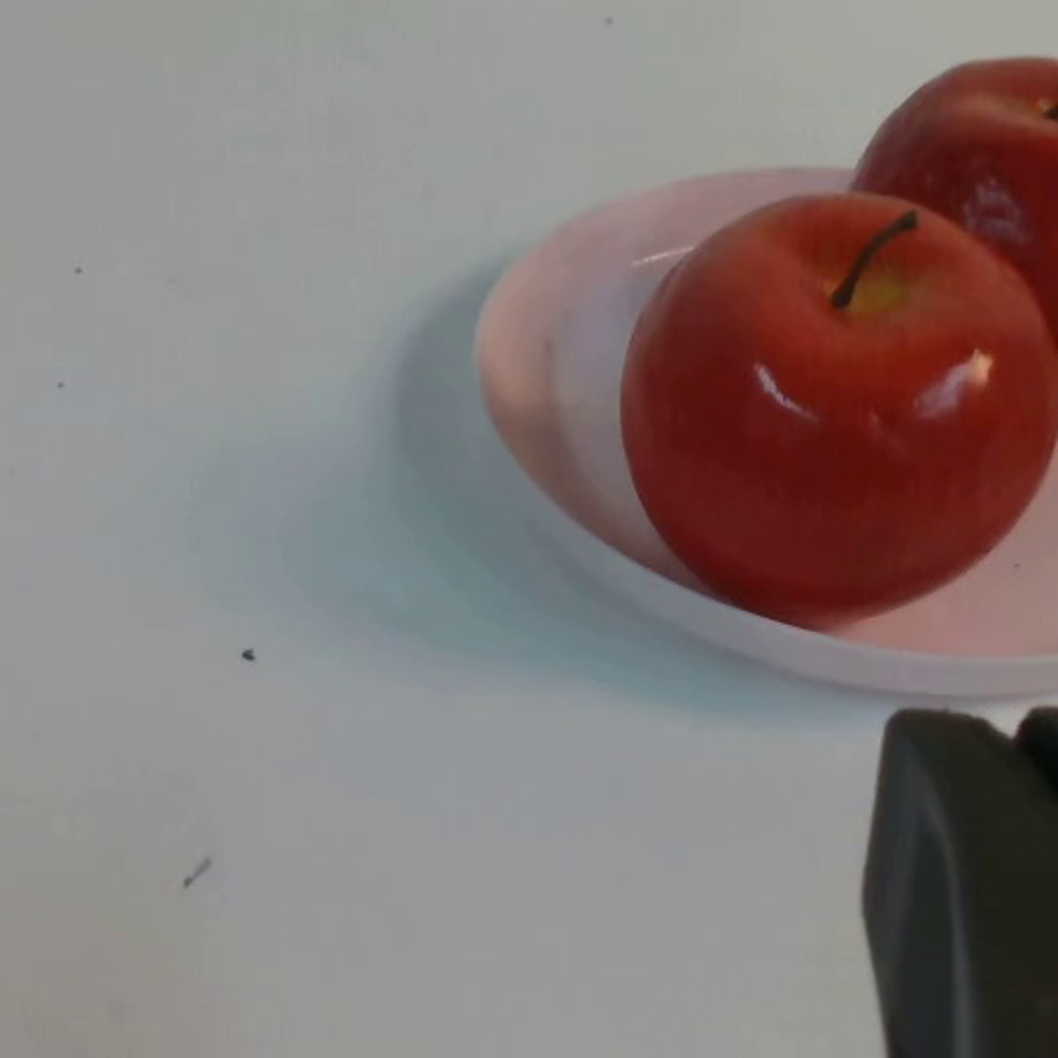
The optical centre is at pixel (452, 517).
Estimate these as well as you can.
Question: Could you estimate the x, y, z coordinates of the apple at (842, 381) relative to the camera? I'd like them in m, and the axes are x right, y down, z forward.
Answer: 0.065, -0.023, 0.236

